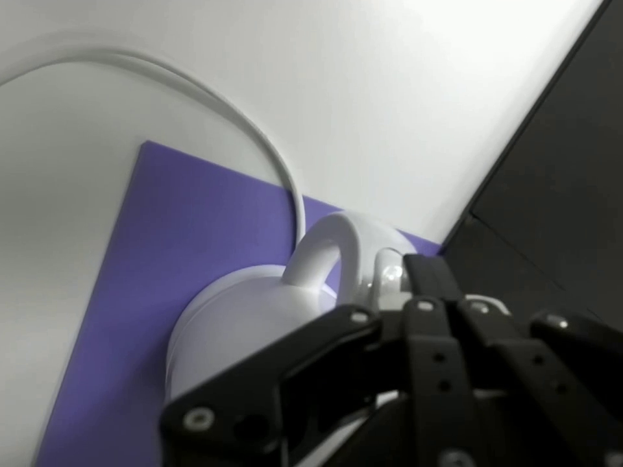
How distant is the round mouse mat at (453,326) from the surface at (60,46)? I can't tell, because I don't see any round mouse mat.
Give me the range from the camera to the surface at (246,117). 12.7 in.
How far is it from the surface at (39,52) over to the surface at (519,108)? 13.2 in.
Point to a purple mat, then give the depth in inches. (202,215), 12.9 in
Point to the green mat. I can't find the green mat in this picture.
